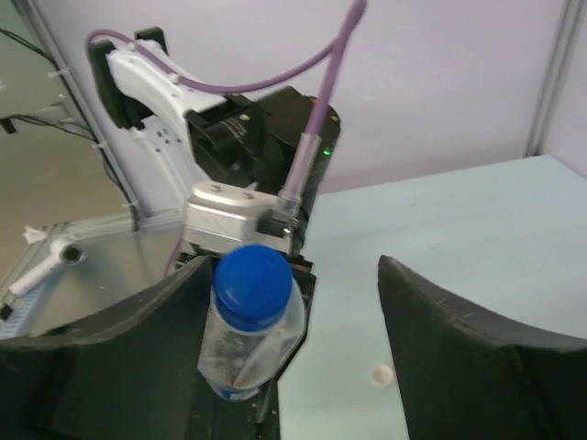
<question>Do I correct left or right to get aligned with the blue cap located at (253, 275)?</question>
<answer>left</answer>
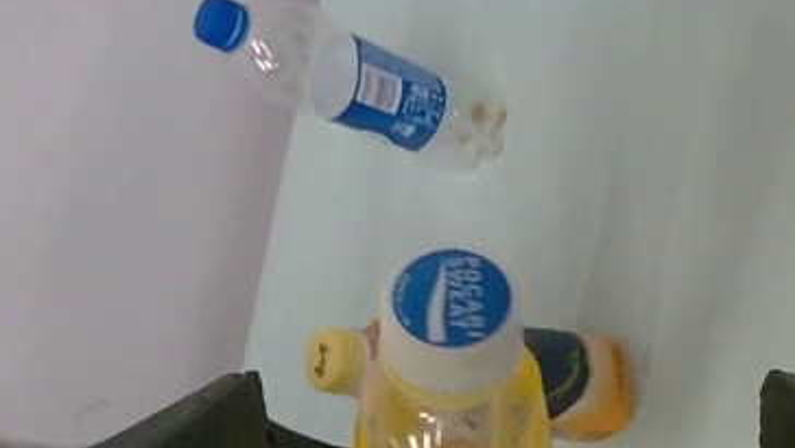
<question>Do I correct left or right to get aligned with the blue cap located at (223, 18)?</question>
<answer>left</answer>
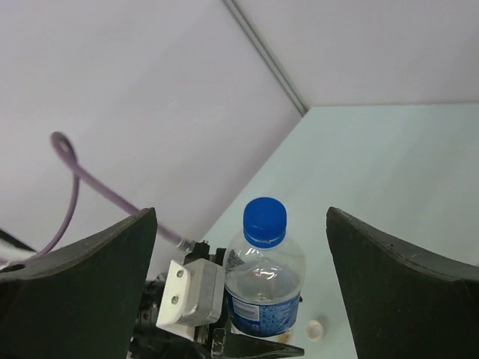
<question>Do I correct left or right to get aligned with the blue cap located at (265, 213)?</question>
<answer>right</answer>
